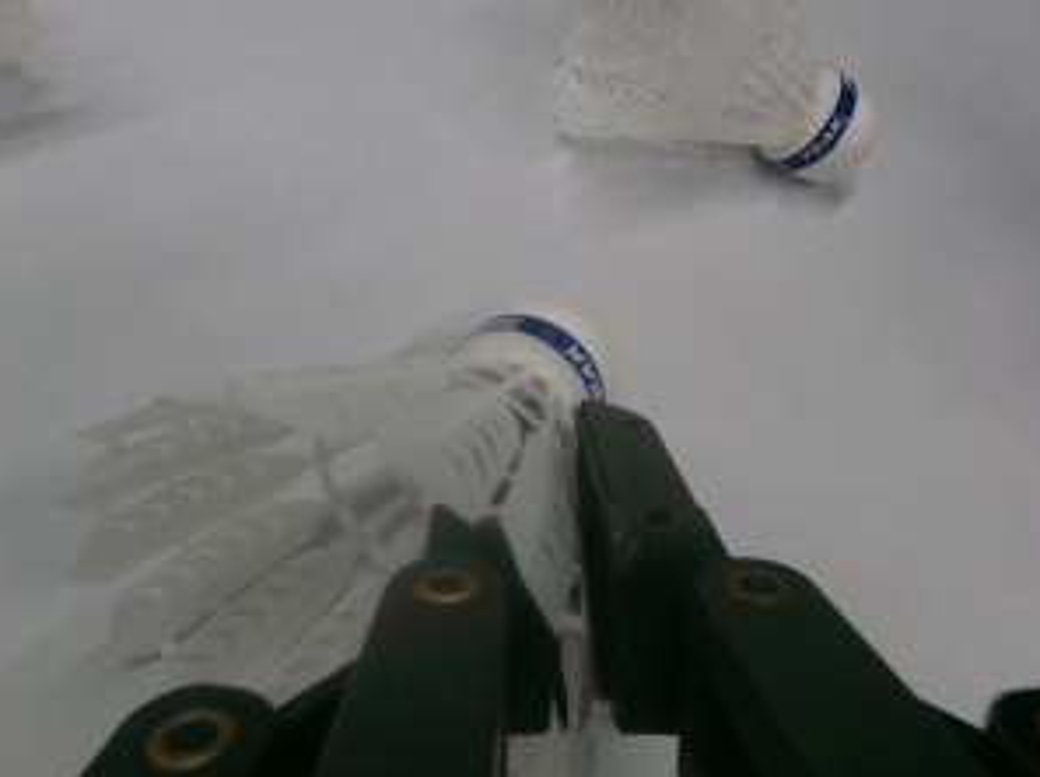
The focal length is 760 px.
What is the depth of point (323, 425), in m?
0.099
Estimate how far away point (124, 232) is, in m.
0.138
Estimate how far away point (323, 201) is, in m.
0.156
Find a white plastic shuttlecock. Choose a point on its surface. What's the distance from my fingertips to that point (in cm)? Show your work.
Where the fingertips would meet: at (548, 470), depth ~ 11.4 cm
White plastic shuttlecock: at (744, 78), depth ~ 17.5 cm
Ahead = object depth - fingertip depth = 17.5 - 11.4 = 6.1 cm
Right of the fingertips ~ 5.0 cm
Down from the fingertips ~ -8.6 cm
Straight-line distance = sqrt(ahead**2 + right**2 + down**2) = sqrt(6.1**2 + 5.0**2 + (-8.6)**2) = 11.7 cm
